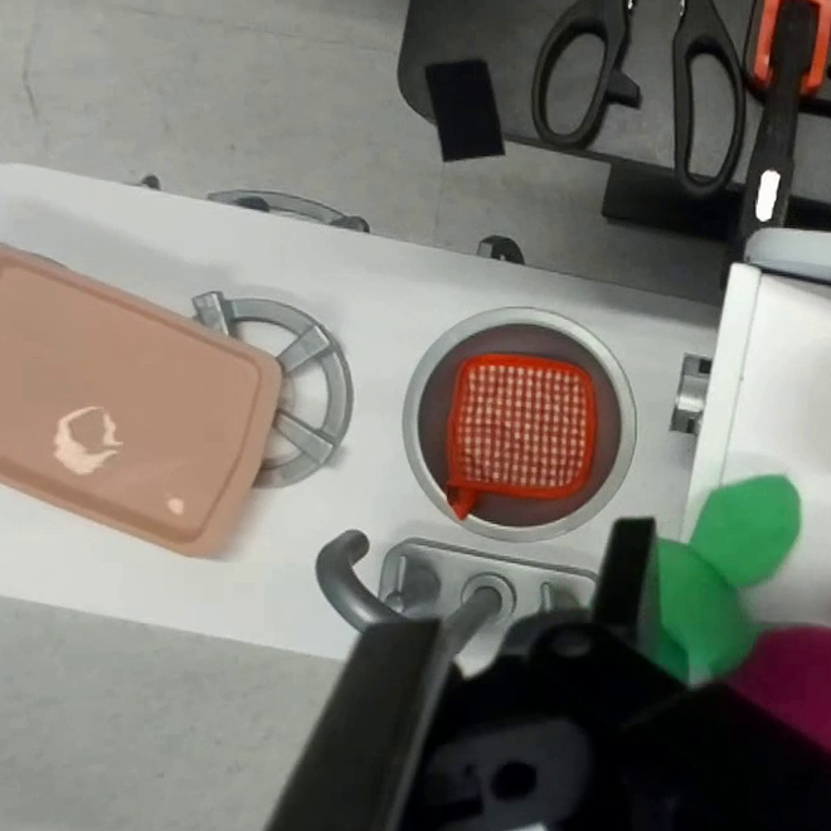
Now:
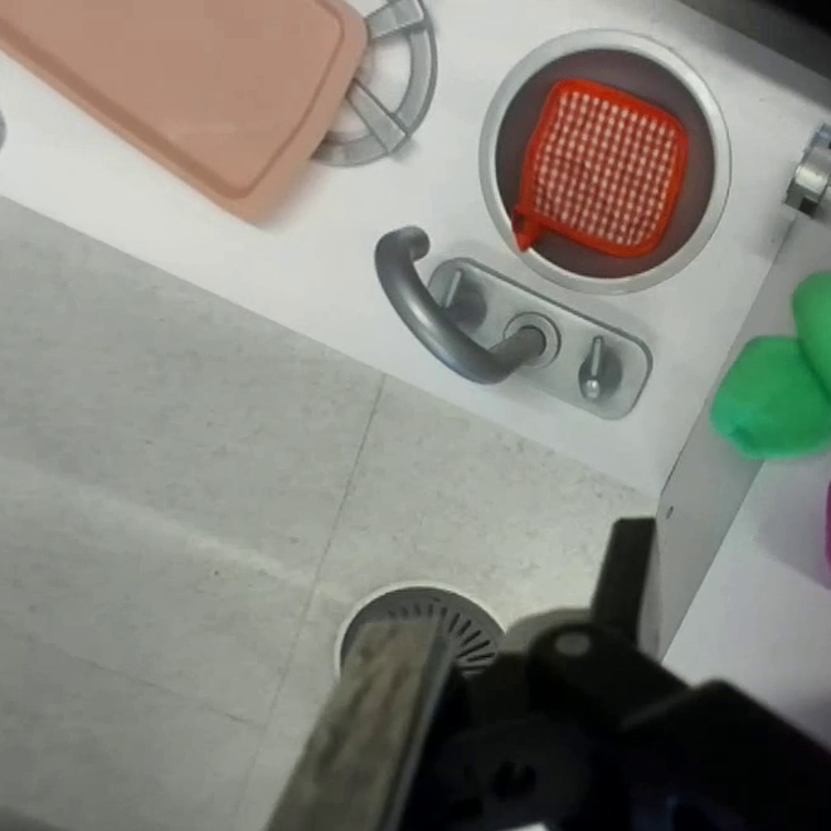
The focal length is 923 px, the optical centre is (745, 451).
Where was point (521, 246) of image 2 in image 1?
[461, 515]
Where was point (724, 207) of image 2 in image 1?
[636, 431]
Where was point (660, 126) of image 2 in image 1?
[564, 375]
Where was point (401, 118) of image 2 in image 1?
[327, 432]
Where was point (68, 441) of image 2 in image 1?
[84, 794]
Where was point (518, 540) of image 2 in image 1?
hidden
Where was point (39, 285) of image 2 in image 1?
[36, 648]
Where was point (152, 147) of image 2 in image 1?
[108, 515]
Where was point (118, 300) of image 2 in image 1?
[113, 643]
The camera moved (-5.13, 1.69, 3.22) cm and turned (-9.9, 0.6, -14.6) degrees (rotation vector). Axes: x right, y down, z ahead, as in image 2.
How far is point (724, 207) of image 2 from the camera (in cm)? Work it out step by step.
In image 1: (636, 431)
Lens distortion: small
With the camera's turn undone = (636, 431) rotated by (9.9, -0.6, 14.6) degrees = (653, 242)
Shift in x = 653 - 724 = -71 px
Pixels from centre = 653 - 745 = -92 px
Depth = (focal length · move right - pixels from centre · move ahead) / shift = (923 · (-5.13) - (-92) · 3.22) / (-71) = (-4734.99 - (-296.24)) / (-71) = -4438.75 / (-71) = 62.5 cm
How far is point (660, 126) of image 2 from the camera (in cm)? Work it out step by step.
In image 1: (564, 375)
Lens distortion: small
With the camera's turn undone = (564, 375) rotated by (9.9, -0.6, 14.6) degrees = (594, 165)
Shift in x = 594 - 660 = -66 px
Pixels from centre = 594 - 745 = -151 px
Depth = (focal length · move right - pixels from centre · move ahead) / shift = (923 · (-5.13) - (-151) · 3.22) / (-66) = (-4734.99 - (-486.22)) / (-66) = -4248.77 / (-66) = 64.4 cm
